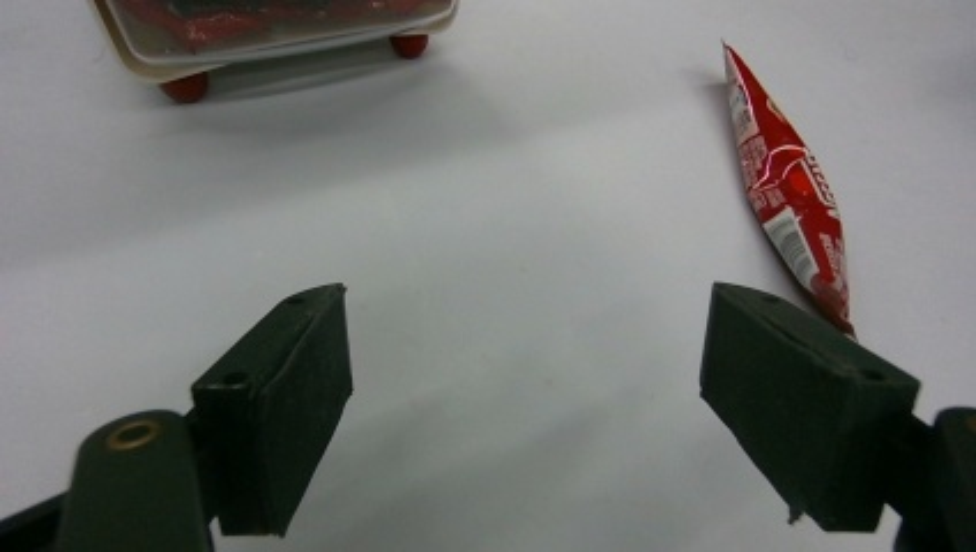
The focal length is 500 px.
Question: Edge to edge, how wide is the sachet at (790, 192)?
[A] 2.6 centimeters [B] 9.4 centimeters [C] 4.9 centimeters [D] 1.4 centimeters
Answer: A

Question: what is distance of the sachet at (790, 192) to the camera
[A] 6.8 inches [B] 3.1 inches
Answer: A

